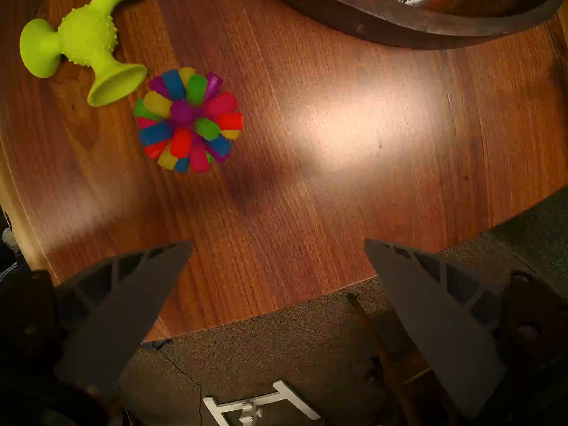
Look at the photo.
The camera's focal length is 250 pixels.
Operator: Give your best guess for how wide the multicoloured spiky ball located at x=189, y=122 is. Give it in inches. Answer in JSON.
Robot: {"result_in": 2.6}
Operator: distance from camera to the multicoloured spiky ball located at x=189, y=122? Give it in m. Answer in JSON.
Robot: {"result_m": 0.156}
